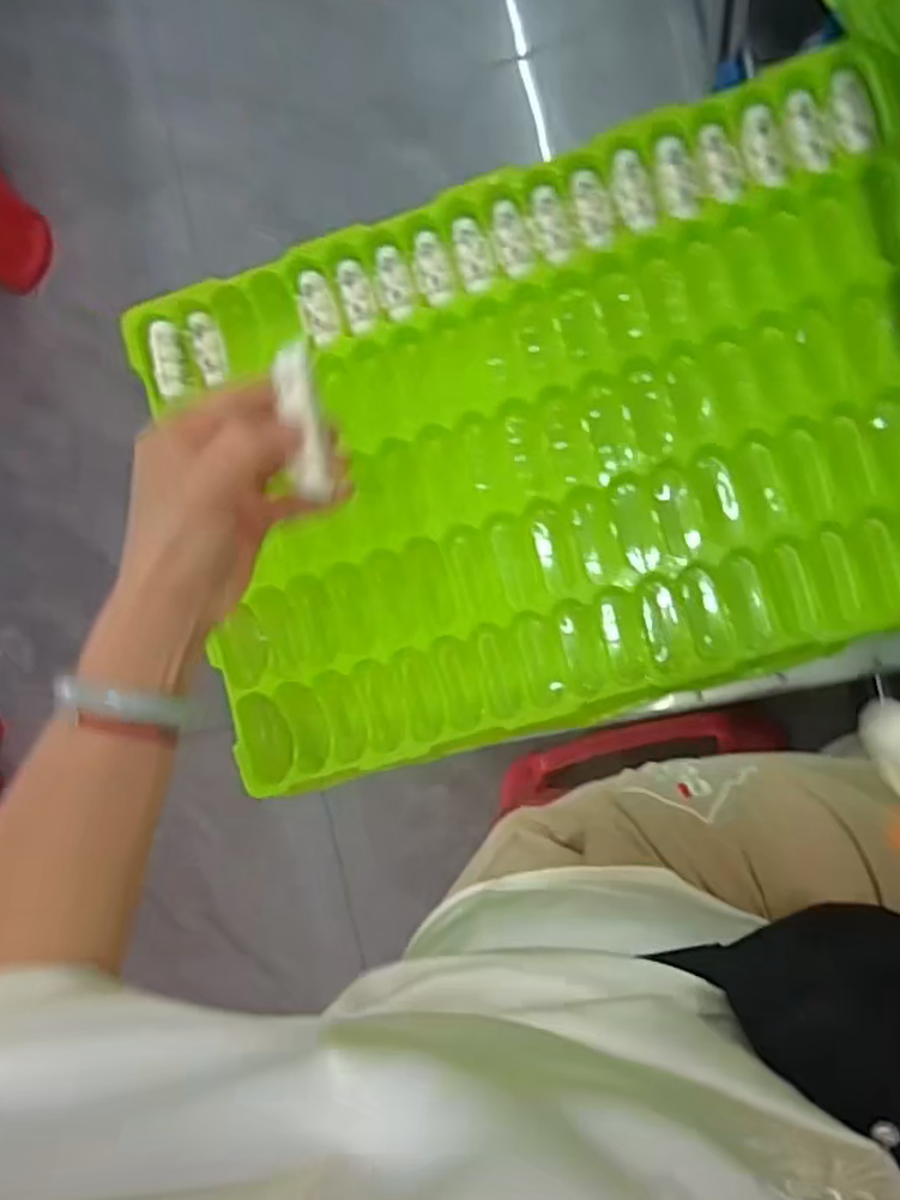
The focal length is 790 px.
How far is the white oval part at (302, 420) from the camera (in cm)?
35.3
